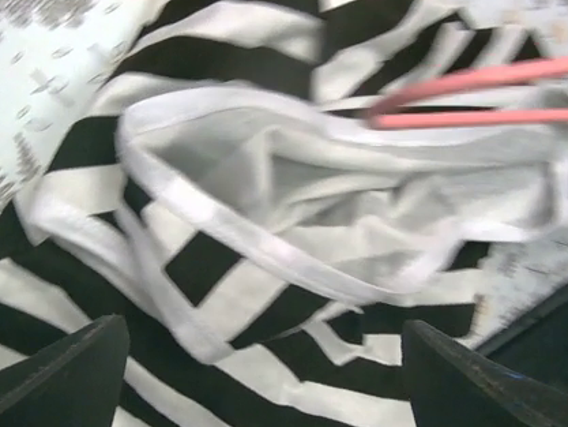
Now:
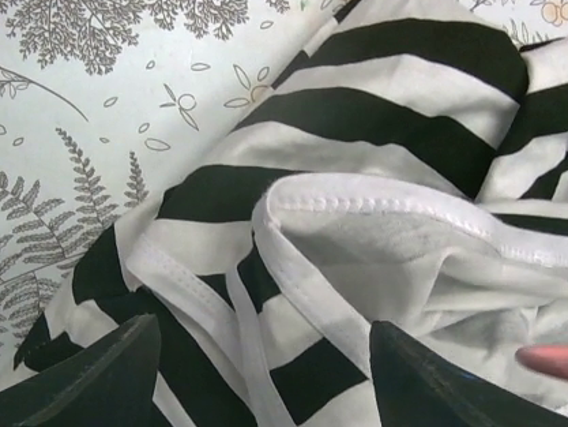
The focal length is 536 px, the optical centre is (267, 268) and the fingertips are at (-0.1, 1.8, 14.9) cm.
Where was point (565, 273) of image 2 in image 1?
[393, 150]
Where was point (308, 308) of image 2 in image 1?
[177, 207]
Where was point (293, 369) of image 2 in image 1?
[180, 262]
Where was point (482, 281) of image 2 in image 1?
[318, 160]
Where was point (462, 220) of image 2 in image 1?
[282, 107]
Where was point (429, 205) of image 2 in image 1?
[252, 100]
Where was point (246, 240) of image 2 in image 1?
[124, 176]
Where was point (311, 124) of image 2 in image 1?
[156, 68]
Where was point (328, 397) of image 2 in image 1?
[216, 279]
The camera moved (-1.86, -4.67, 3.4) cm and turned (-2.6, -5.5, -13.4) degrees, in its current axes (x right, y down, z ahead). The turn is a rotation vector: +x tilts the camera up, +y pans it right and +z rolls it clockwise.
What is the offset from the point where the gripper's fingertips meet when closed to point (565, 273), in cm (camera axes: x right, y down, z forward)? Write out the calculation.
Same point in image 1: (393, 150)
Lens distortion: small
Corrected for the turn = (393, 150) rotated by (2.6, 5.5, 13.4) degrees = (478, 160)
Parallax in y = 160 − 273 = -113 px
Pixels from centre = 160 − 268 = -108 px
Depth = (focal length × move down − pixels from centre × move ahead) ÷ parallax = (536 × (-4.67) − (-108) × 3.4) ÷ (-113) = (-2503.12 − (-367.2)) ÷ (-113) = -2135.92 ÷ (-113) = 18.9 cm
Right of the camera ≈ 10.7 cm
Down from the camera ≈ 0.2 cm
Offset = (right, down, depth) − fingertips = (10.7, 0.2, 18.9) − (-0.1, 1.8, 14.9) = (10.8, -1.6, 4.0) cm
If I closed now, would that point be between the fingertips? no
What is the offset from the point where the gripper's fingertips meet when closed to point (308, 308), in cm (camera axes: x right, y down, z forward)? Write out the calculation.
Same point in image 1: (177, 207)
Lens distortion: small
Corrected for the turn = (177, 207) rotated by (2.6, 5.5, 13.4) degrees = (248, 170)
Parallax in y = 170 − 308 = -138 px
Pixels from centre = 170 − 268 = -98 px
Depth = (focal length × move down − pixels from centre × move ahead) ÷ parallax = (536 × (-4.67) − (-98) × 3.4) ÷ (-138) = (-2503.12 − (-333.2)) ÷ (-138) = -2169.92 ÷ (-138) = 15.7 cm
Right of the camera = (x − centre x) × depth ÷ focal length = (308 − 267) × 15.7 ÷ 536 = 1.2 cm
Down from the camera = (y − centre y) × depth ÷ focal length = (308 − 268) × 15.7 ÷ 536 = 1.2 cm
Offset = (right, down, depth) − fingertips = (1.2, 1.2, 15.7) − (-0.1, 1.8, 14.9) = (1.3, -0.6, 0.8) cm
If I closed now, would that point be between the fingertips? maybe
